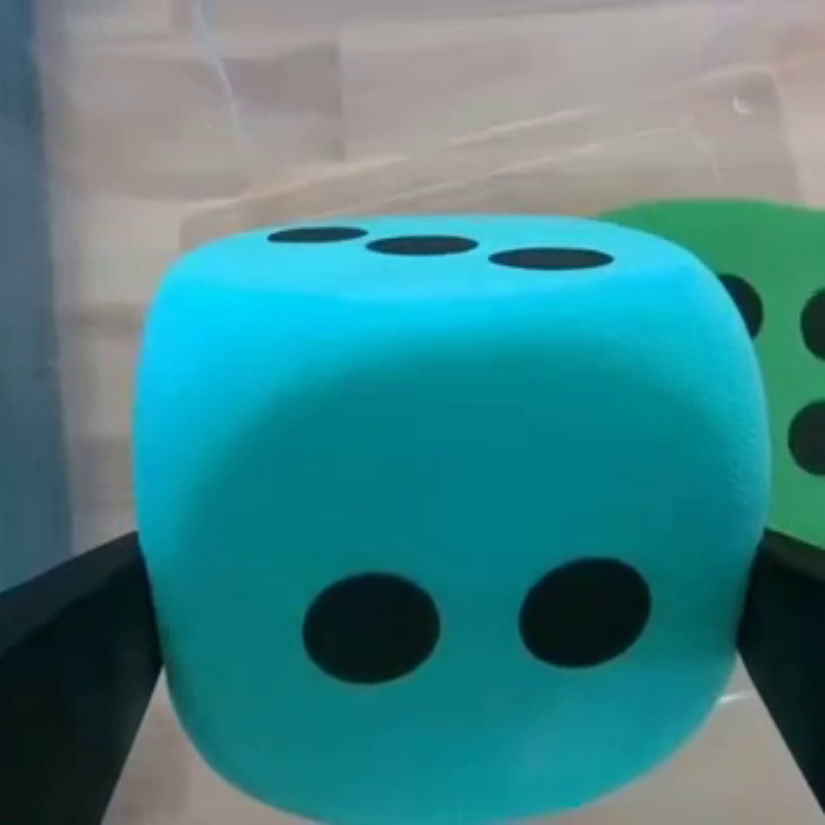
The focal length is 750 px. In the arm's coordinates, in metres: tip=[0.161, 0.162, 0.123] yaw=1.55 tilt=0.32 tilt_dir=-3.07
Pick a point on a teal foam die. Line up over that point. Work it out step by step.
Teal foam die: at (434, 468)
Spot straight below the gripper: (453, 548)
Error right in the picture ≈ -0.003 m
Error up in the picture ≈ 0.014 m
Picture right, in the arm's axes = (cos(yaw), sin(yaw)) = (cos(1.55), sin(1.55)) = (0.021, 1.000)
Picture up, in the arm's axes = (-sin(yaw), cos(yaw)) = (-1.000, 0.021)
Move = error right × picture right + error up × picture up = -0.003 × (0.021, 1.000) + 0.014 × (-1.000, 0.021) = (-0.014, -0.003) m
New position = tip + move = (0.161, 0.162) + (-0.014, -0.003) = (0.147, 0.159) m
Distance to move = √((-0.014)² + (-0.003)²) = 0.014 m
Already lined up (within 0.02 m)? 0.014 < 0.02, so yes
